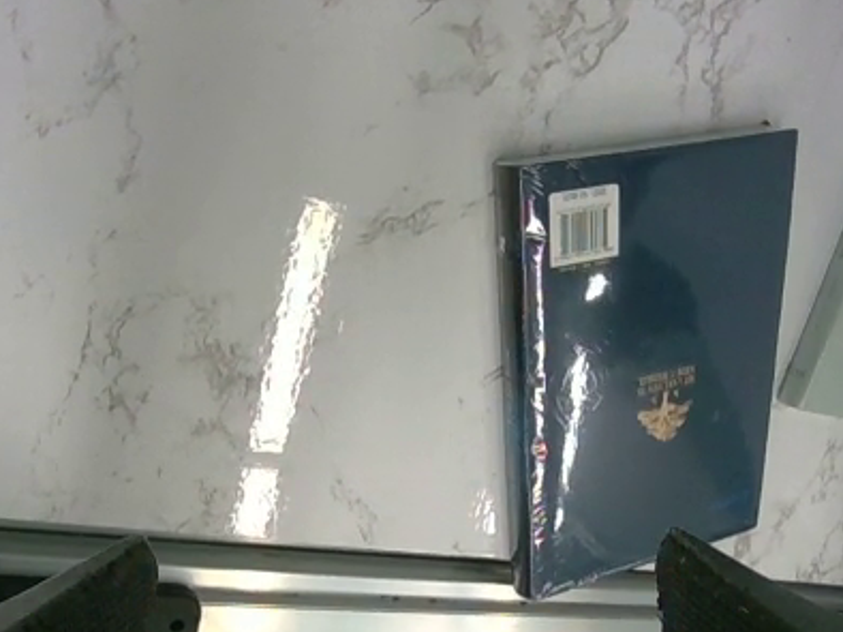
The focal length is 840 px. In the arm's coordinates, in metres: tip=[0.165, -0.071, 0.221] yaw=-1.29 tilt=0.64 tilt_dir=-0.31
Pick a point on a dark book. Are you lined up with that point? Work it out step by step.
Dark book: at (642, 253)
Going straight down, the gripper lands at: (200, 316)
Offset right in the image ≈ 0.196 m
Offset up in the image ≈ 0.016 m
Image right, in the arm's axes = (cos(yaw), sin(yaw)) = (cos(-1.29), sin(-1.29)) = (0.277, -0.961)
Image up, in the arm's axes = (-sin(yaw), cos(yaw)) = (0.961, 0.277)
Move = offset right * image right + offset up * image up = 0.196 * (0.277, -0.961) + 0.016 * (0.961, 0.277) = (0.070, -0.184) m
Target = tip + move = (0.165, -0.071) + (0.070, -0.184) = (0.235, -0.255) m
Length of the move = sqrt(0.070^2 + (-0.184)^2) = 0.197 m
Lined up (within 0.02 m)? 0.197 >= 0.02, so no
